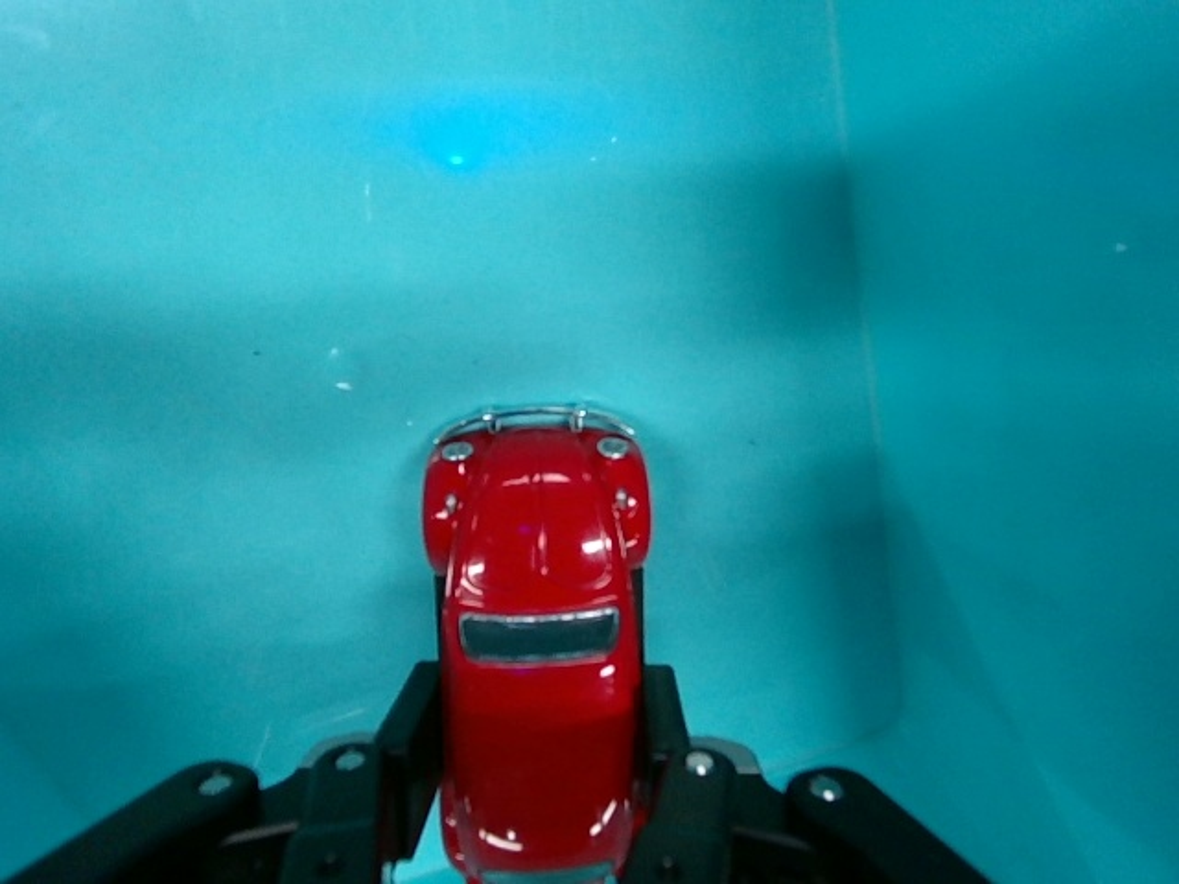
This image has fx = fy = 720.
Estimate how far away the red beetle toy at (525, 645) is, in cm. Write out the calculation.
Physical size ≈ 3.7 cm
Endpoints: (439, 645), (642, 645)
Size in pixels = 642 − 439 = 203 px
Depth = focal length × physical size / size in pixels = 720 × 3.7 / 203 = 13.1 cm
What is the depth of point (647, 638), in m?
0.182
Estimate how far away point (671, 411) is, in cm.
15.8
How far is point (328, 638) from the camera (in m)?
0.170
